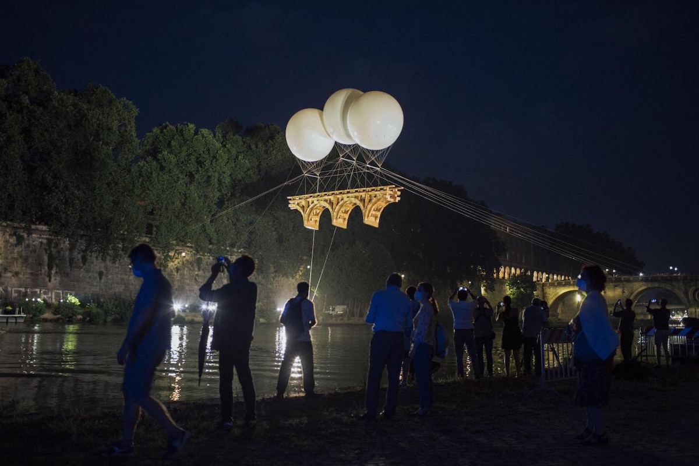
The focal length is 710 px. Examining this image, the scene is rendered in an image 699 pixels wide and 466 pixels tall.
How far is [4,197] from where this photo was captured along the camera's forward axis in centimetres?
3578

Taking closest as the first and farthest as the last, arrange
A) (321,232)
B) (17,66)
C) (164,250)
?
1. (17,66)
2. (164,250)
3. (321,232)

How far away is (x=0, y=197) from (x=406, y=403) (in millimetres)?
32454

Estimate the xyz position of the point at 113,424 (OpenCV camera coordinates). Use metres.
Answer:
(-2.32, 1.88, 6.95)

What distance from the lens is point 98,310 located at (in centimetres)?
3619

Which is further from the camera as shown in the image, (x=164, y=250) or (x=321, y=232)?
(x=321, y=232)

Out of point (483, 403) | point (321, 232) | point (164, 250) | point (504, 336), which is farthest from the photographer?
point (321, 232)

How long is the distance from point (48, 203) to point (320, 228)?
2117 cm

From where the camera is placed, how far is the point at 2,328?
1102 inches

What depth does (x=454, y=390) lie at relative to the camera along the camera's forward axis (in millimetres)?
10500

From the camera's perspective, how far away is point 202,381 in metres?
12.4

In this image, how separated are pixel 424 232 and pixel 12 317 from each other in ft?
119

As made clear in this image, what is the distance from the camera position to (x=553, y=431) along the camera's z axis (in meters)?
7.19

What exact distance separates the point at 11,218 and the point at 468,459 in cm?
3632

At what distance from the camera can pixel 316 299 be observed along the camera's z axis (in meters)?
53.3

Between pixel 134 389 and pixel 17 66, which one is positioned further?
pixel 17 66

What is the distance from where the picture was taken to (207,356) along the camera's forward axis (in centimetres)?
1873

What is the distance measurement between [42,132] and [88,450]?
35611mm

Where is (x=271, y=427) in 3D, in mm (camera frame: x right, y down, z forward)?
(-779, 1938, 7031)

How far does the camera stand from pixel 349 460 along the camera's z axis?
563 cm

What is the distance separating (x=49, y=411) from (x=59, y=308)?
29541mm

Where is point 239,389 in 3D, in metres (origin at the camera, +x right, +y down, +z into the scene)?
(-1.71, 2.44, 11.03)
